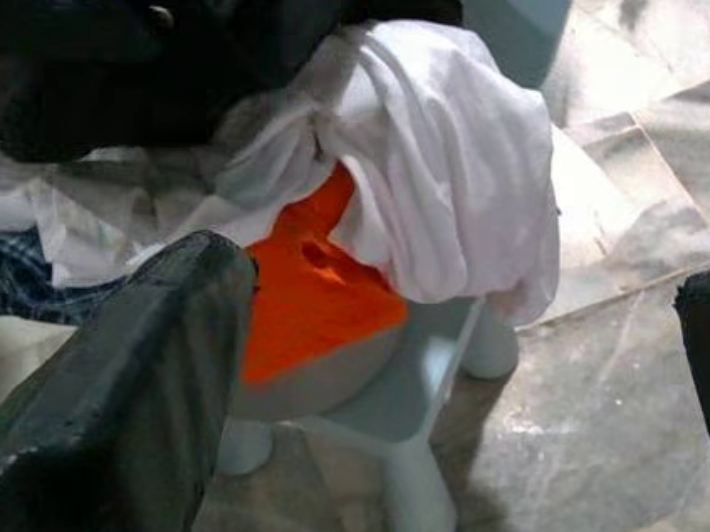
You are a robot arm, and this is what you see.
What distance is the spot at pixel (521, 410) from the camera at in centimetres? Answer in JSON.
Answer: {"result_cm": 93.6}
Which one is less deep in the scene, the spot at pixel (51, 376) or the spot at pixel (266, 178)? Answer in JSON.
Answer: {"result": "spot at pixel (51, 376)"}
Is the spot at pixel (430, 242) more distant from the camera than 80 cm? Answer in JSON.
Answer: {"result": false}
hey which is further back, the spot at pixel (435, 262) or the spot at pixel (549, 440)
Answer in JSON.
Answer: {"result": "spot at pixel (549, 440)"}
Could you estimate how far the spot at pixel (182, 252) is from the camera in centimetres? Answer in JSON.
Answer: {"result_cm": 8.9}
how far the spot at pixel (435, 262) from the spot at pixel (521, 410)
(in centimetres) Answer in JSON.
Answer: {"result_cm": 61.1}
